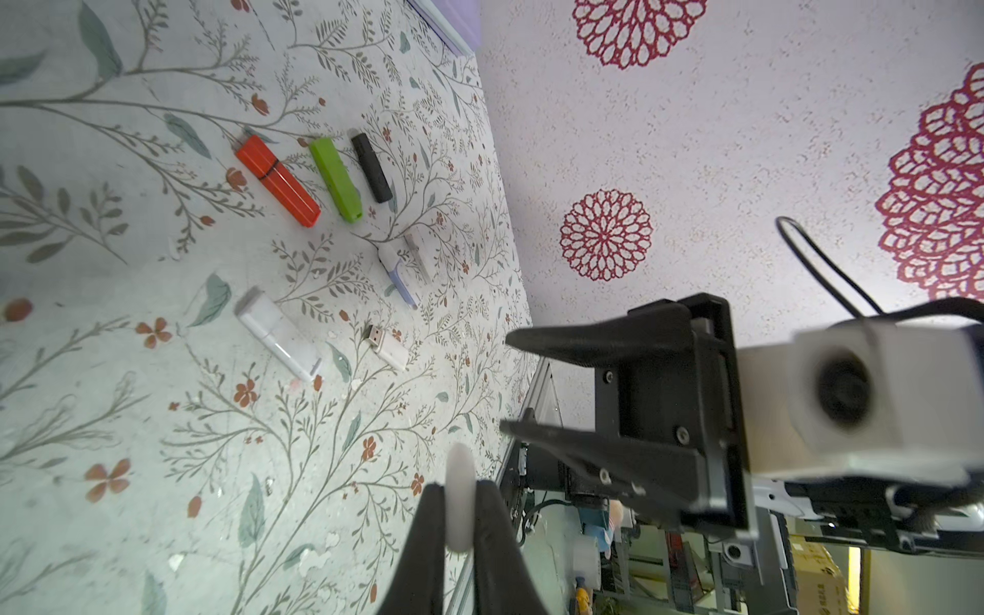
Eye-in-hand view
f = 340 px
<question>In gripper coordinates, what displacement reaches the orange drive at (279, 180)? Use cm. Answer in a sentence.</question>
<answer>Move 11.0 centimeters to the left, 5.8 centimeters up and 14.8 centimeters forward.</answer>
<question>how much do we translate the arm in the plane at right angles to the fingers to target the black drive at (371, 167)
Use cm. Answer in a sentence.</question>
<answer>To point right at the black drive at (371, 167), I need to shift 7.8 centimeters to the left and 5.5 centimeters up.</answer>
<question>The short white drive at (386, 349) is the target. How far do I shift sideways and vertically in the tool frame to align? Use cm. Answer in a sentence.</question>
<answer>The gripper should go 6.4 centimeters to the left and 6.4 centimeters down.</answer>
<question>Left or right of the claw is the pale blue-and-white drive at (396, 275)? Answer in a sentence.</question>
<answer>To reach the pale blue-and-white drive at (396, 275), the hand has to go left.</answer>
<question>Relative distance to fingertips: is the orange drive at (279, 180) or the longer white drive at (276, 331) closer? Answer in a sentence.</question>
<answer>Out of the orange drive at (279, 180) and the longer white drive at (276, 331), the TCP is closer to the longer white drive.</answer>
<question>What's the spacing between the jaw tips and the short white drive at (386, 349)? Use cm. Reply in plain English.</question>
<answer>Distance from the fingertips to the short white drive at (386, 349): 18.8 centimeters.</answer>
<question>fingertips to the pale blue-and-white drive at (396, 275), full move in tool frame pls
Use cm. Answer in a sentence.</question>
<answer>The gripper should go 6.0 centimeters to the left, 2.2 centimeters down and 20.7 centimeters forward.</answer>
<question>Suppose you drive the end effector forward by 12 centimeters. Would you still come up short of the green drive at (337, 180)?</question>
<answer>yes</answer>
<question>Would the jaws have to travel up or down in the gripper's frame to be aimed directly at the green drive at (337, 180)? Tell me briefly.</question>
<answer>The gripper should go up.</answer>
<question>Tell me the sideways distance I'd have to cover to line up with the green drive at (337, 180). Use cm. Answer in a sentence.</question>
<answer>To be in line with the green drive at (337, 180), the fingertips should slide 9.2 centimeters to the left.</answer>
